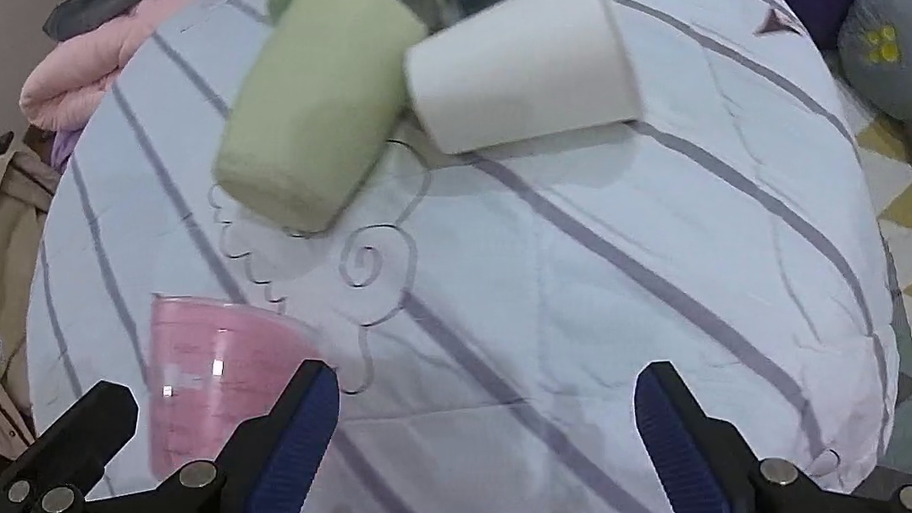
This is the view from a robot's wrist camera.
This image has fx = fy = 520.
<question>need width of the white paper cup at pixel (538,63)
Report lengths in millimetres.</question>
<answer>I'd say 56mm.</answer>
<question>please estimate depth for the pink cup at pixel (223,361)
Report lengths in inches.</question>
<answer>6.1in.</answer>
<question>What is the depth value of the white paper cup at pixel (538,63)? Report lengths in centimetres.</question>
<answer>I'd say 18.7cm.</answer>
